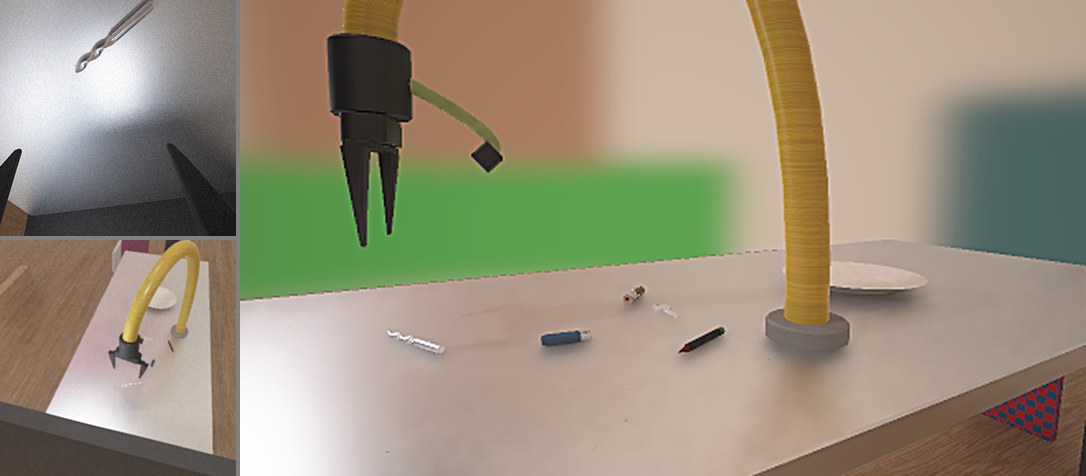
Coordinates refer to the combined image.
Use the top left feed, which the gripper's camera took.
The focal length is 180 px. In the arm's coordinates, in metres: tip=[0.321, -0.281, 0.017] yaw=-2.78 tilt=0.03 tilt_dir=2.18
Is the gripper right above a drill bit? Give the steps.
Drill bit: at (118, 34)
Where the gripper would land: (90, 69)
Offset right in the picture ≈ 0.027 m
Offset up in the picture ≈ 0.038 m
Picture right, in the arm's axes = (cos(yaw), sin(yaw)) = (cos(-2.78), sin(-2.78)) = (-0.935, -0.354)
Picture up, in the arm's axes = (-sin(yaw), cos(yaw)) = (0.354, -0.935)
Move = offset right * picture right + offset up * picture up = 0.027 * (-0.935, -0.354) + 0.038 * (0.354, -0.935) = (-0.012, -0.045) m
Target = tip + move = (0.321, -0.281) + (-0.012, -0.045) = (0.309, -0.326) m
Distance to move = sqrt((-0.012)^2 + (-0.045)^2) = 0.047 m
Lined up (within 0.02 m)? 0.047 >= 0.02, so no
